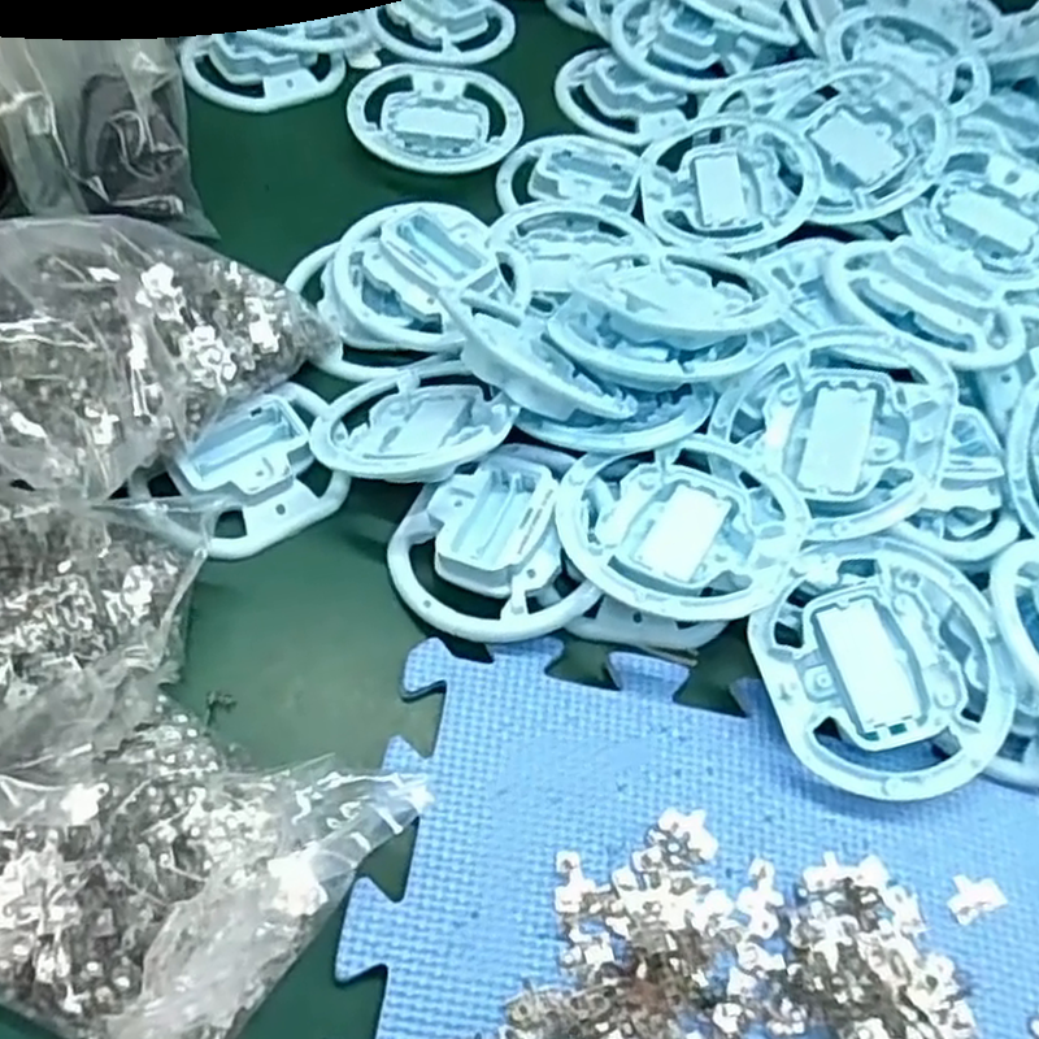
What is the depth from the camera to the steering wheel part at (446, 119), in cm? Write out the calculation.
Edge pixels: (345, 110), (523, 130)
True size parallel to the image plane ≈ 11.2 cm
Size in the image = √((523 − 345)² + (130 − 110)²) = 179 px
Focal length ≈ 950 px
Distance = focal length × true size ÷ size in the image = 950 × 11.2 ÷ 179 = 59.4 cm
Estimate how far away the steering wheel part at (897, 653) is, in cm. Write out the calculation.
Edge pixels: (757, 668), (1011, 668)
True size parallel to the image plane ≈ 10.6 cm
Size in the image = 1011 − 757 = 254 px
Distance = focal length × true size ÷ size in the image = 950 × 10.6 ÷ 254 = 39.6 cm
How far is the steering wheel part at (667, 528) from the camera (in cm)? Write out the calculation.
Edge pixels: (555, 518), (808, 518)
True size parallel to the image plane ≈ 10.9 cm
Size in the image = 808 − 555 = 253 px
Distance = focal length × true size ÷ size in the image = 950 × 10.9 ÷ 253 = 40.9 cm
